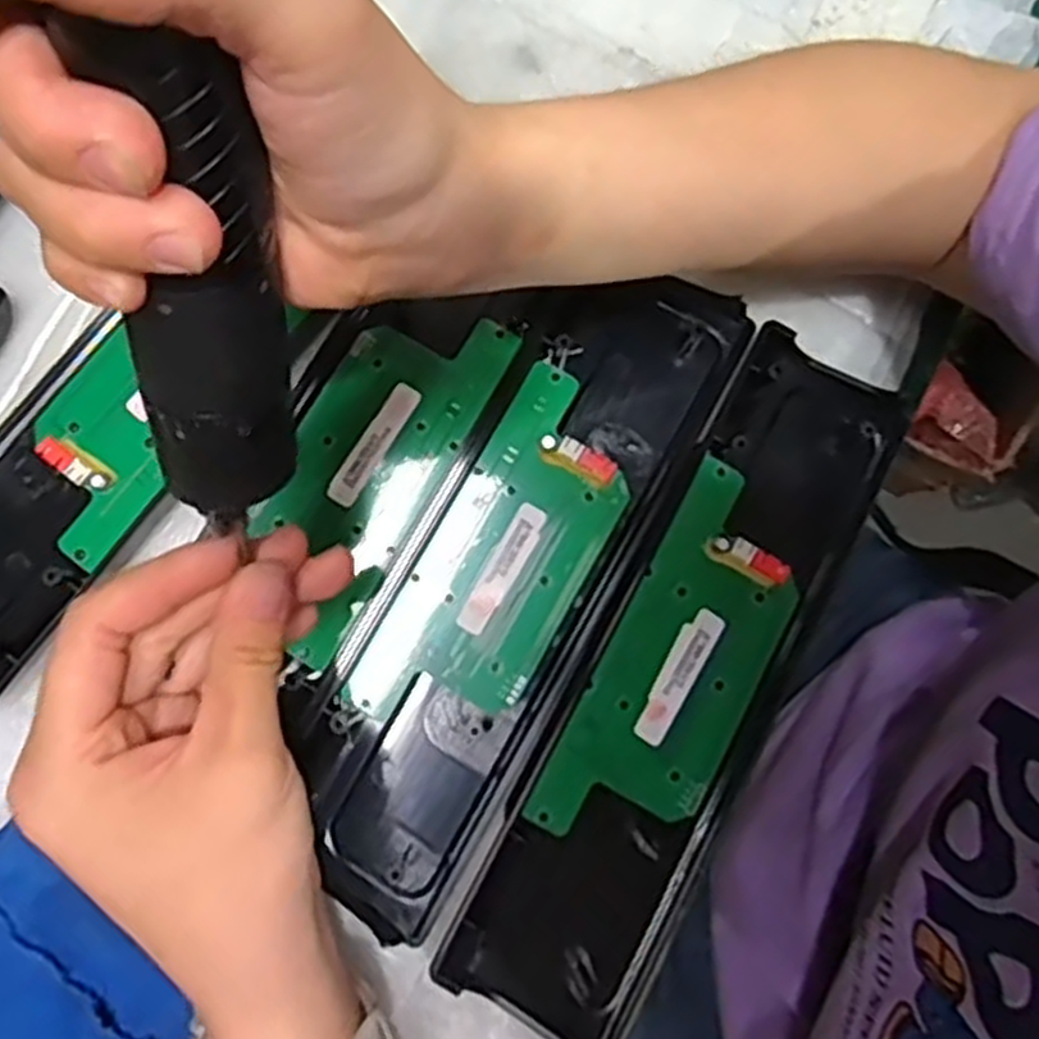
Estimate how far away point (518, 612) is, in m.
0.34
